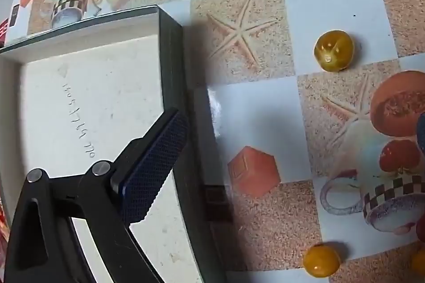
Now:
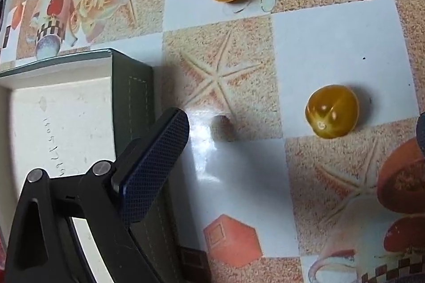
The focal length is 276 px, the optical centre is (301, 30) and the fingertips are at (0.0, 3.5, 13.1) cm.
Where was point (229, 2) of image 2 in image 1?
out of view
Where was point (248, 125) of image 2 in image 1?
[267, 67]
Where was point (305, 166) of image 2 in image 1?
[314, 97]
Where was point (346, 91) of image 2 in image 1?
[345, 34]
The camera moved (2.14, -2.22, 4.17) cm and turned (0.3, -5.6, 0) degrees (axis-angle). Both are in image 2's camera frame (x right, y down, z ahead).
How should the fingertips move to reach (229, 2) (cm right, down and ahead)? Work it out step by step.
Match in image 1: out of view, so can't triangulate
Estimated depth ≈ 14.8 cm
Right of the camera = (x − centre x) × depth / focal length = (229 − 301) × 14.8 / 276 = -3.9 cm
Down from the camera = (y − centre y) × depth / focal length = (2 − 30) × 14.8 / 276 = -1.5 cm
Offset = (right, down, depth) − fingertips = (-3.9, -1.5, 14.8) − (0.0, 3.5, 13.1) = (-3.9, -5.0, 1.7) cm
Between the fingers? no
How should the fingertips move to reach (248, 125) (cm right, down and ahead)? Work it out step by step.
Match in image 1: (267, 67)
Lens distortion: small
Corrected for the turn = (267, 67) rotated by (-0.3, 5.6, 0) degrees = (294, 68)
Disparity in y = 68 − 125 = -57 px
Pixels from centre = 68 − 30 = 38 px
Depth = (focal length × move down − pixels from centre × move ahead) / disparity = (276 × (-2.22) − 38 × 4.17) / (-57) = (-612.72 − 158.46) / (-57) = -771.18 / (-57) = 13.5 cm
Right of the camera ≈ -2.7 cm
Down from the camera ≈ 4.9 cm
Offset = (right, down, depth) − fingertips = (-2.7, 4.9, 13.5) − (0.0, 3.5, 13.1) = (-2.7, 1.4, 0.4) cm
Between the fingers? maybe
